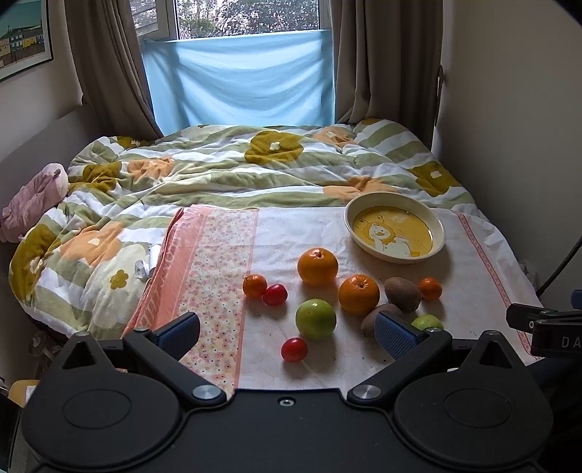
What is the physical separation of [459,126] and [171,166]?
1.425 meters

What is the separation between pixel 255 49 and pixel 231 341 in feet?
5.131

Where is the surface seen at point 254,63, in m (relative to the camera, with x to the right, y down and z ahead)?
(-0.191, -1.105, 1.294)

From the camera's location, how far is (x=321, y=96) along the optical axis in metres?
1.447

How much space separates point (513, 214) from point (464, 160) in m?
0.440

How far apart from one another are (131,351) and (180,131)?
5.154 ft

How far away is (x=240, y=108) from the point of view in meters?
1.482

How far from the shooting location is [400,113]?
1.306 m

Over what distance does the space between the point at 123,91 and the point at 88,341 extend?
169.6 cm

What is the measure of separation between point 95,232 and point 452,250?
3.532 feet

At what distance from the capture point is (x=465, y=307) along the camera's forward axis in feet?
1.200

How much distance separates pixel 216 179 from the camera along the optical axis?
97.0cm

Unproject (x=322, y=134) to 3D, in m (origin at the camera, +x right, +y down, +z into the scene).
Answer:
(0.173, -0.577, 1.226)

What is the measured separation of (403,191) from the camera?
0.878 m

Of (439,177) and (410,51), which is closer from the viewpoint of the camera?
(439,177)

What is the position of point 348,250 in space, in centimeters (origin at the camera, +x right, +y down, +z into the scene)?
(10.8, -0.4, 46.9)

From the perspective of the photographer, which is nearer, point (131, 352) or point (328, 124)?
point (131, 352)

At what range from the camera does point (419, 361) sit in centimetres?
7.4

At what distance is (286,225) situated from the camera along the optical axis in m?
0.523

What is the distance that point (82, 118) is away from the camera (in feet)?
3.647

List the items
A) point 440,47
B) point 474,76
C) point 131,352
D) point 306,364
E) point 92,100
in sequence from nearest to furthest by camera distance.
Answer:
1. point 131,352
2. point 306,364
3. point 474,76
4. point 440,47
5. point 92,100

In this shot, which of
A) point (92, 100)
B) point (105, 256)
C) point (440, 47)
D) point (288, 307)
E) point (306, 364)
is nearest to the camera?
point (306, 364)
